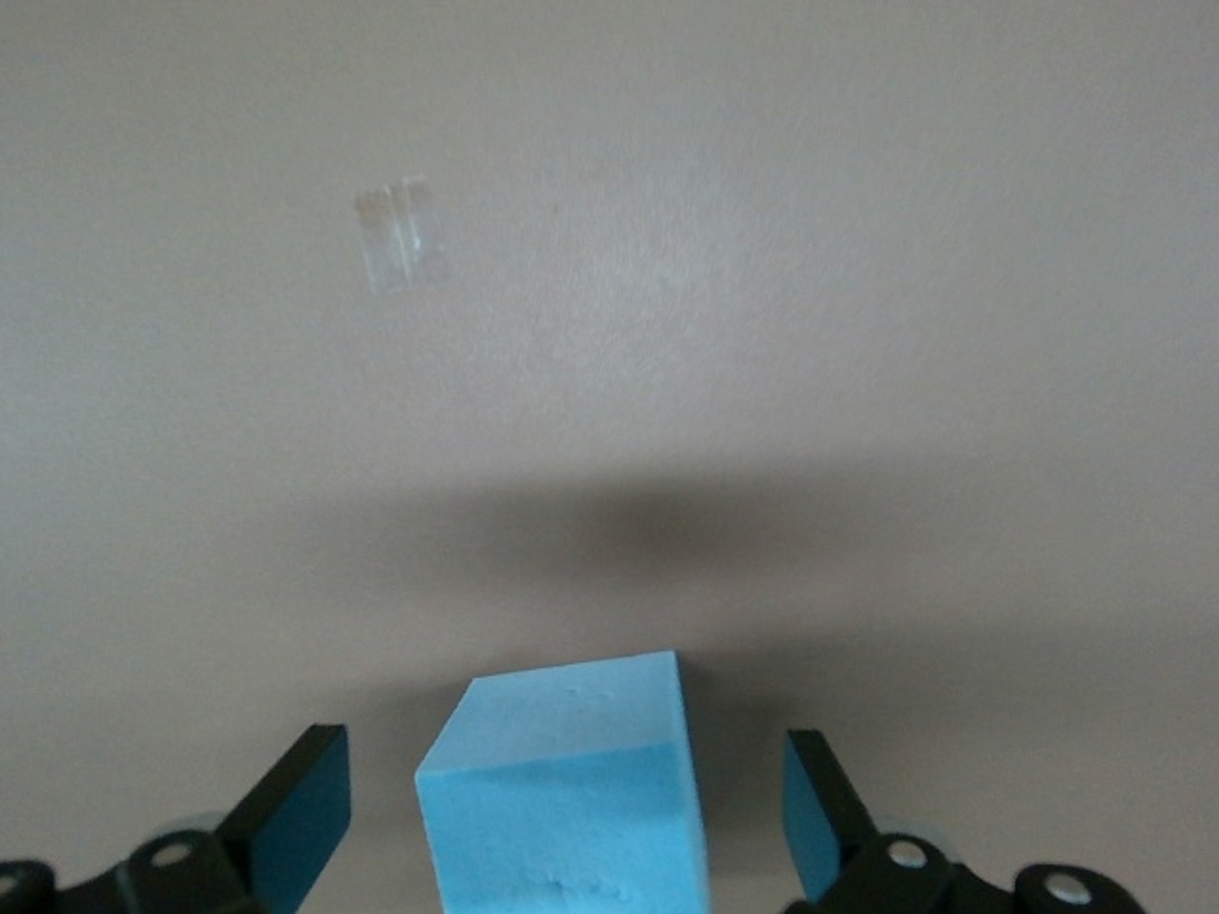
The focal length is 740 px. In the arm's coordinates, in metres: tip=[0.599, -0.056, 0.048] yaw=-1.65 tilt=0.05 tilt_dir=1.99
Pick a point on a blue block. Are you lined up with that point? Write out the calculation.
Blue block: pixel (568, 785)
Going straight down, the gripper lands at: (569, 744)
Offset right in the image: about 0.002 m
Offset up in the image: about 0.002 m
Image right, in the arm's axes = (cos(yaw), sin(yaw)) = (cos(-1.65), sin(-1.65)) = (-0.079, -0.997)
Image up, in the arm's axes = (-sin(yaw), cos(yaw)) = (0.997, -0.079)
Move = offset right * image right + offset up * image up = 0.002 * (-0.079, -0.997) + 0.002 * (0.997, -0.079) = (0.002, -0.002) m
Goal = tip + move = (0.599, -0.056) + (0.002, -0.002) = (0.601, -0.058) m
Distance to move = sqrt(0.002^2 + (-0.002)^2) = 0.003 m
Lined up (within 0.02 m)? 0.003 < 0.02, so yes
